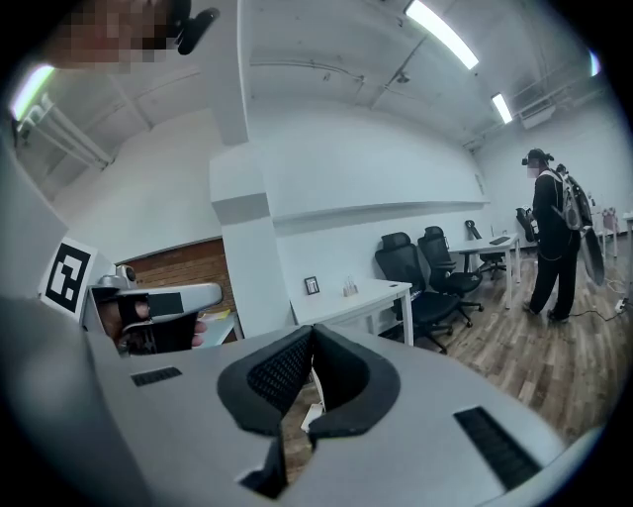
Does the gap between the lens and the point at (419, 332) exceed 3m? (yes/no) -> No.
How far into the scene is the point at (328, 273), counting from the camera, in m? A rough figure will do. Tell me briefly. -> The depth at the point at (328, 273) is 1.4m.
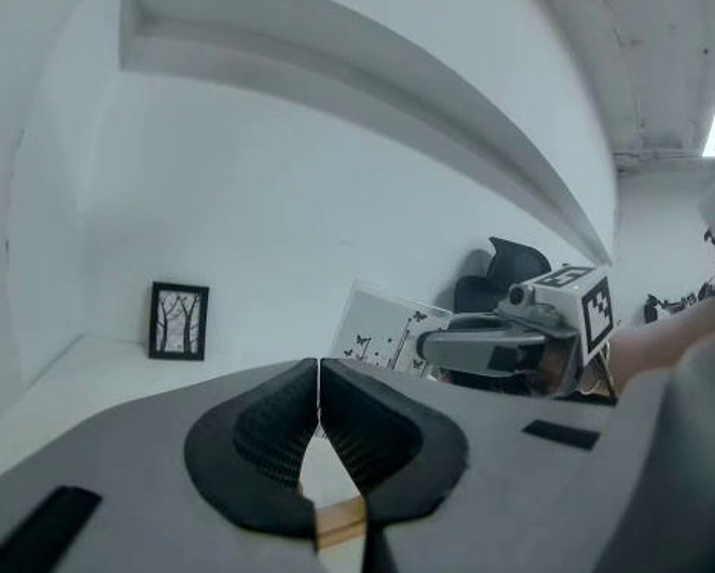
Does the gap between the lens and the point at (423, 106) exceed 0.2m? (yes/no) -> Yes.
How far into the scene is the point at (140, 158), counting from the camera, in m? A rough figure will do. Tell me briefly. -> The depth at the point at (140, 158) is 0.3m.
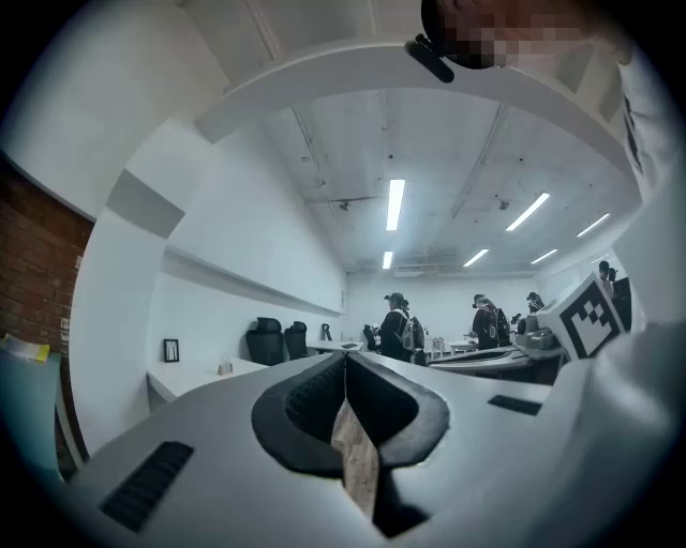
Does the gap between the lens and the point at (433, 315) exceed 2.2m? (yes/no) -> Yes.
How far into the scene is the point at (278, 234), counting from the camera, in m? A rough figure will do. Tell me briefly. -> The depth at the point at (278, 234) is 1.8m.
